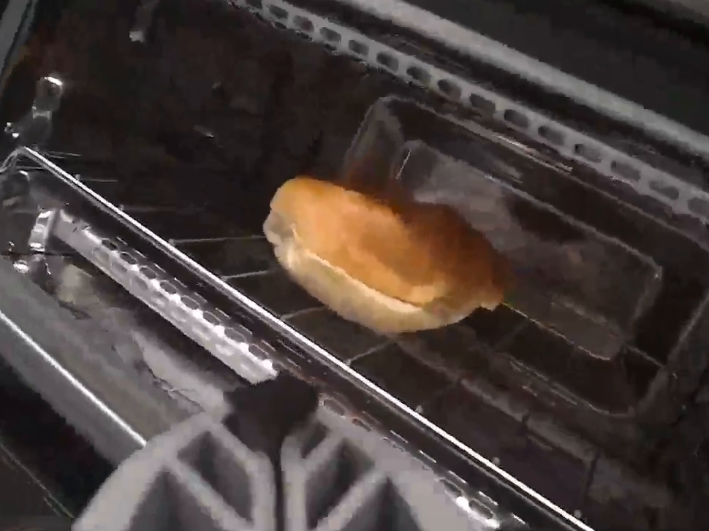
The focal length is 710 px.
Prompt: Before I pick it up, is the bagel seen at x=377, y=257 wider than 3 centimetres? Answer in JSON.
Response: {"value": true}

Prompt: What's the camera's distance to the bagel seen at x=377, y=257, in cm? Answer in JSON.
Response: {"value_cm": 25.2}

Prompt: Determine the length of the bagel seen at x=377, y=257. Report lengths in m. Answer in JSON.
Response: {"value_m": 0.095}

